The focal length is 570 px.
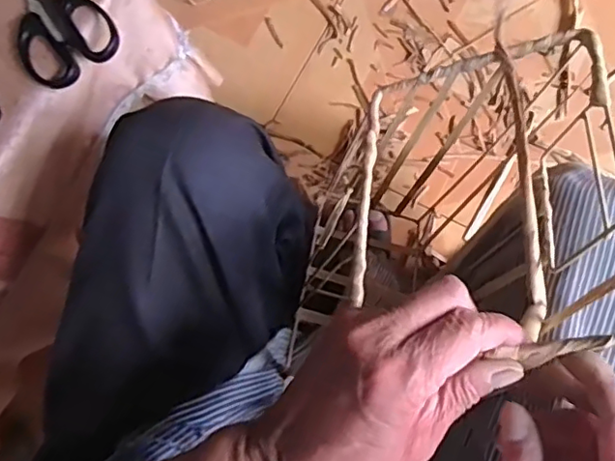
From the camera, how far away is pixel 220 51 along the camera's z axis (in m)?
0.968

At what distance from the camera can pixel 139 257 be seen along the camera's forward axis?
16.04 inches

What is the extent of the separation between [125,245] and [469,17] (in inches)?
26.93

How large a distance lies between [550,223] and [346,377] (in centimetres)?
18.1

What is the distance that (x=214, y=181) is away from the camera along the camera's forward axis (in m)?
0.416

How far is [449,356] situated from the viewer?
0.261 meters

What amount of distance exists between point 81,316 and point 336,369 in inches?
8.71

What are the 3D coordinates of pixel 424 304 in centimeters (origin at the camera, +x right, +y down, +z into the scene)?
(5.9, 3.6, 27.6)

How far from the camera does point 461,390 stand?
11.15 inches

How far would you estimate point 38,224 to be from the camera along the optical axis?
577mm

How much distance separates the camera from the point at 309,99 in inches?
36.05

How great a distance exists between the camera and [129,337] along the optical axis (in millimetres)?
406

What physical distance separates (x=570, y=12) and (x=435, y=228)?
16.45 inches

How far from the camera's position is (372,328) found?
10.71 inches

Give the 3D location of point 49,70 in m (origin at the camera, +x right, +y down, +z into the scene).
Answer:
(-0.202, -0.134, 0.513)

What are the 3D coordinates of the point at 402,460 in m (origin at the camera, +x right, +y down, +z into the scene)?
(0.049, 0.110, 0.279)
